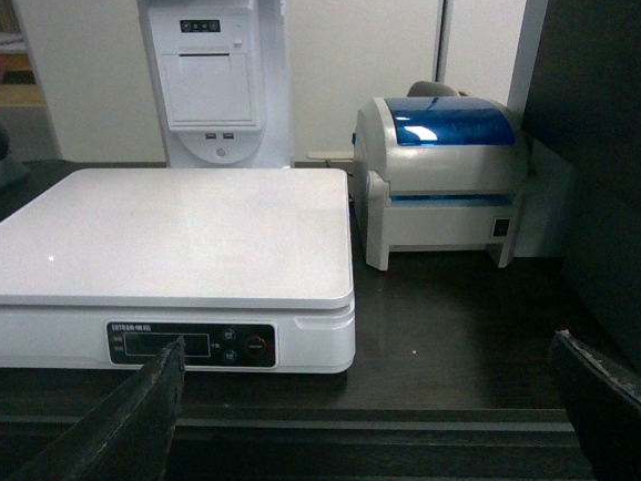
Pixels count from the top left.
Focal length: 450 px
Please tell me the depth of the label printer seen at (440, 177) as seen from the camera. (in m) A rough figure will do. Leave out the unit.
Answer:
0.47
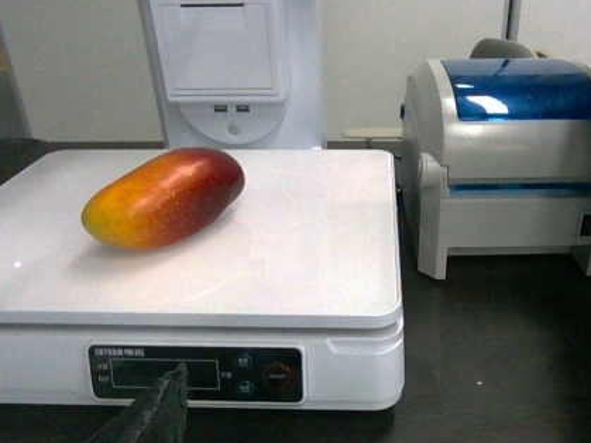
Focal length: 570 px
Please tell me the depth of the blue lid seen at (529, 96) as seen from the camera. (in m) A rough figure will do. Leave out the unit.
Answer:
0.47
